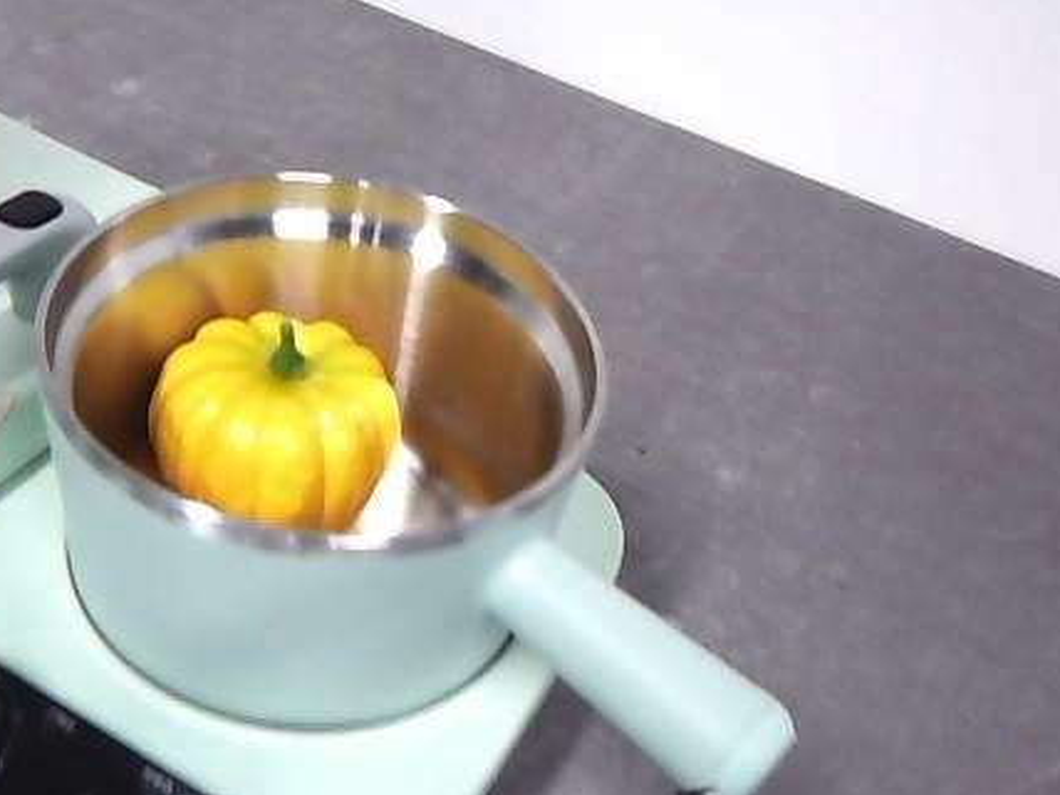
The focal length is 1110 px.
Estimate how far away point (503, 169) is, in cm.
65.2
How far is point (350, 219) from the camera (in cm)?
36.0
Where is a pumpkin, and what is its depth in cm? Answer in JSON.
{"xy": [278, 422], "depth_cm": 33.7}
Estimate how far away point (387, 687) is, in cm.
31.7
